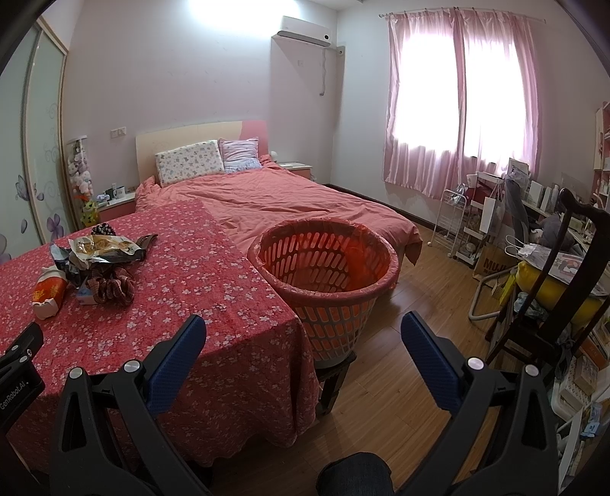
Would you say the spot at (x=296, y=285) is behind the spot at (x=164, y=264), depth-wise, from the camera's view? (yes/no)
yes

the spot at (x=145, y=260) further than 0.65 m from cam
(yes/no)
no

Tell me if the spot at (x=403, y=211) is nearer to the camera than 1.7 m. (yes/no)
no

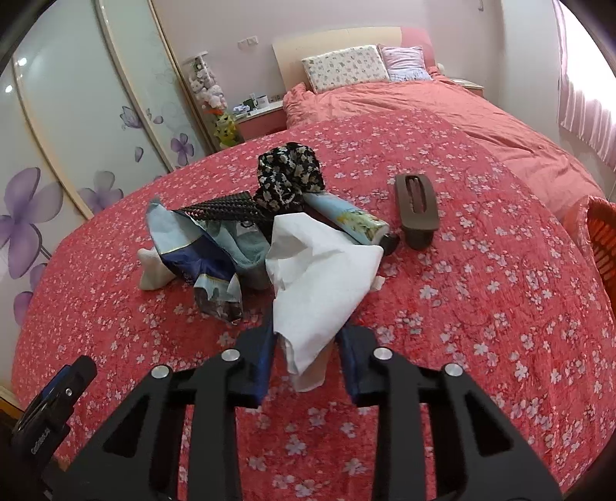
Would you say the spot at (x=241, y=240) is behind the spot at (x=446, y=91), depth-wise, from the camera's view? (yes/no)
no

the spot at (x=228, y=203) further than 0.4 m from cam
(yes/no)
no

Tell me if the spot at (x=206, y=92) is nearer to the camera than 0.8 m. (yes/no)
no

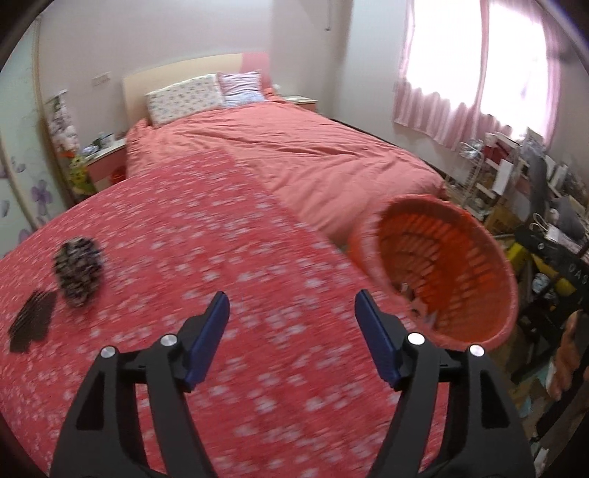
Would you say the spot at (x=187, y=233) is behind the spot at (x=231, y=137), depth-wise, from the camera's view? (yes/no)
no

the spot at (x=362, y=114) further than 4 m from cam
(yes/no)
no

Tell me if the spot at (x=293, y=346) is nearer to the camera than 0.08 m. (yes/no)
no

